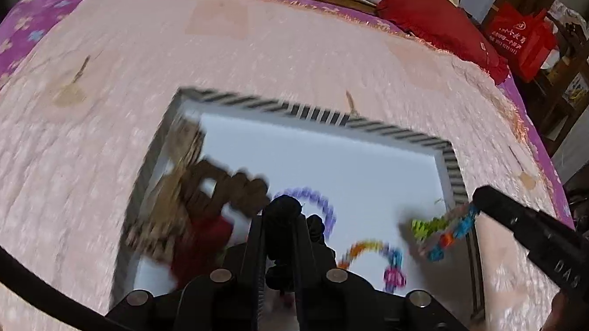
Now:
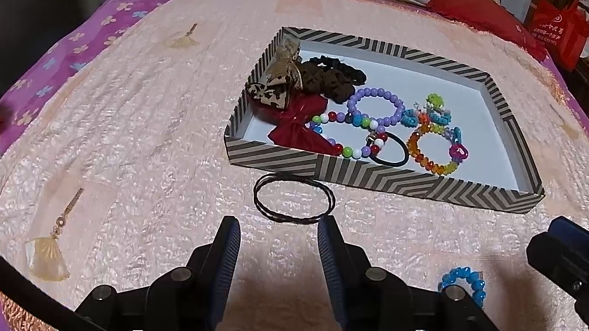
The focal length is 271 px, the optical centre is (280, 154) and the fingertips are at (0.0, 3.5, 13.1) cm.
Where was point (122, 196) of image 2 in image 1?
out of view
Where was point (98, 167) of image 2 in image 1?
[6, 302]
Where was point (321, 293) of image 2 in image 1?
out of view
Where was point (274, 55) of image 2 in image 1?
[164, 147]
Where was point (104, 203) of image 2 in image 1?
out of view
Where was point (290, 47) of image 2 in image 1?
[184, 134]
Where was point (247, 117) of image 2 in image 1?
[135, 259]
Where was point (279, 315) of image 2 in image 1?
out of view
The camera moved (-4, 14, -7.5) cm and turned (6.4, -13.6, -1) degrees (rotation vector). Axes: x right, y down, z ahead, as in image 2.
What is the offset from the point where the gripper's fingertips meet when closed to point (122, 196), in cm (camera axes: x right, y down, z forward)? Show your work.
In image 1: out of view, so can't triangulate
Depth ~ 21.7 cm
Right of the camera ~ -14.6 cm
Down from the camera ~ 3.9 cm
From the fingertips = (right, down, depth) - fingertips = (-14.6, 3.9, 21.7) - (0.0, 3.5, 13.1) = (-14.6, 0.4, 8.6) cm
Between the fingers? no
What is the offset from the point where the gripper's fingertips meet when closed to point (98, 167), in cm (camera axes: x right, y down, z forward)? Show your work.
In image 1: (6, 302)
Lens distortion: too large to triangulate
Depth ~ 23.8 cm
Right of the camera ~ -19.1 cm
Down from the camera ~ 1.3 cm
From the fingertips = (right, down, depth) - fingertips = (-19.1, 1.3, 23.8) - (0.0, 3.5, 13.1) = (-19.1, -2.2, 10.7) cm
Between the fingers? no
